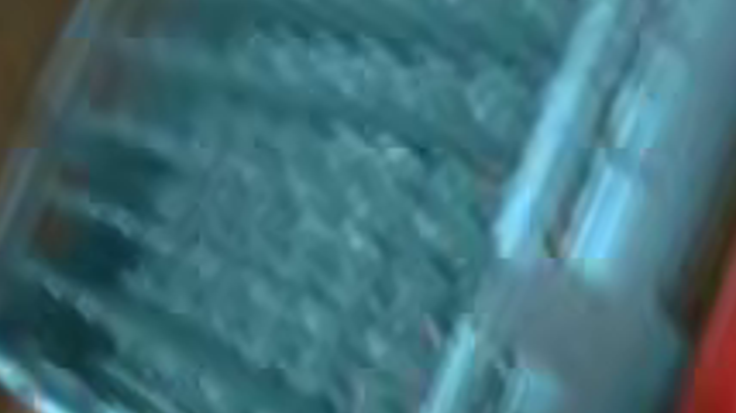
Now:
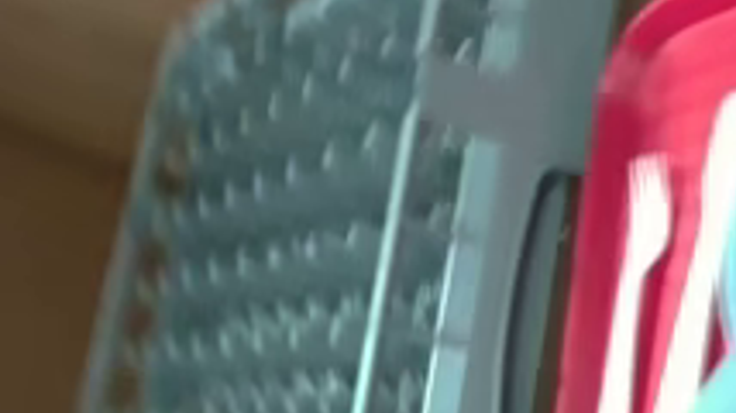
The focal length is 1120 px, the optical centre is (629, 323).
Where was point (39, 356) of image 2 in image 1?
[0, 8]
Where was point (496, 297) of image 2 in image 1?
[689, 123]
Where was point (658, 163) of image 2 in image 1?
out of view
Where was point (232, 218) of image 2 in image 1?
out of view
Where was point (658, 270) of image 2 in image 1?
out of view
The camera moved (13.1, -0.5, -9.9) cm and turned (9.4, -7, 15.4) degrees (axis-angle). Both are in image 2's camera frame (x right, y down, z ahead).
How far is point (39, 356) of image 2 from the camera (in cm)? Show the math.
Same point in image 1: (0, 8)
Lens distortion: small
Corrected for the turn = (0, 8) rotated by (-9.4, 7, -15.4) degrees = (147, 355)
Shift in x = 147 - 39 = 108 px
Pixels from centre = 147 - 629 = -482 px
Depth = (focal length · move right - pixels from centre · move ahead) / shift = (1120 · 13.1 - (-482) · (-9.9)) / 108 = (14672 - 4771.8) / 108 = 9900.2 / 108 = 91.7 cm
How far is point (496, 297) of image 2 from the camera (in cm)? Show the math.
Same point in image 1: (689, 123)
Lens distortion: small
Corrected for the turn = (689, 123) rotated by (-9.4, 7, -15.4) degrees = (793, 279)
Shift in x = 793 - 496 = 297 px
Pixels from centre = 793 - 629 = 164 px
Depth = (focal length · move right - pixels from centre · move ahead) / shift = (1120 · 13.1 - 164 · (-9.9)) / 297 = (14672 - (-1623.6)) / 297 = 16295.6 / 297 = 54.9 cm
